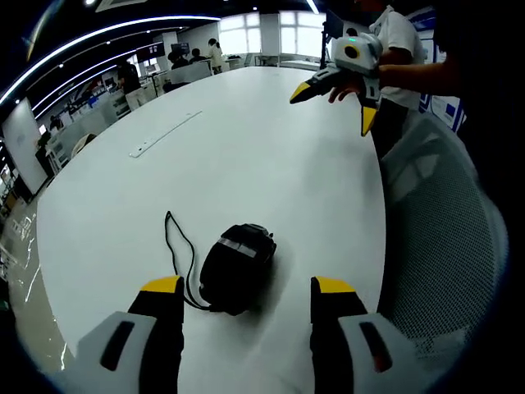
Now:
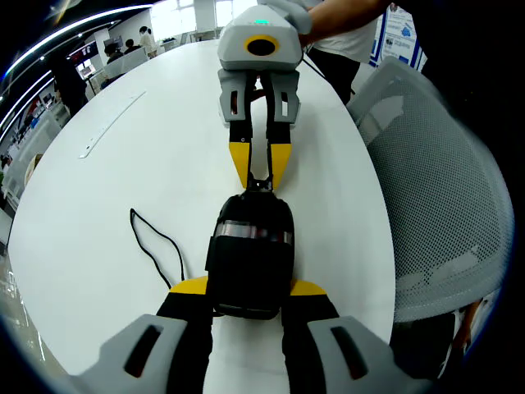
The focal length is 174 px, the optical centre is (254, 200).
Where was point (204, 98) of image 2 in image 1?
[252, 130]
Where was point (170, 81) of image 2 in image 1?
[227, 105]
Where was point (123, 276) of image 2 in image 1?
[145, 257]
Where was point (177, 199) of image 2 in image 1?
[205, 214]
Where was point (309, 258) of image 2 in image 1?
[291, 290]
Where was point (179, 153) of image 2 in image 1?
[218, 177]
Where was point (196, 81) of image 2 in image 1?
[249, 111]
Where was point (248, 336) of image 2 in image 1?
[219, 333]
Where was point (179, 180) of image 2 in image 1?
[211, 200]
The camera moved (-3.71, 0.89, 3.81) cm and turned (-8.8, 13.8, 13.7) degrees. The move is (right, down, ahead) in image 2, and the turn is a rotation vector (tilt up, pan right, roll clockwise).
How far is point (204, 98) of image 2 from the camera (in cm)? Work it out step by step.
Same point in image 1: (252, 130)
Lens distortion: too large to triangulate
Estimated depth ≈ 32.7 cm
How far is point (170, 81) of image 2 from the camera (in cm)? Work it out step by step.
Same point in image 1: (227, 105)
Lens distortion: too large to triangulate
Estimated depth ≈ 42.1 cm
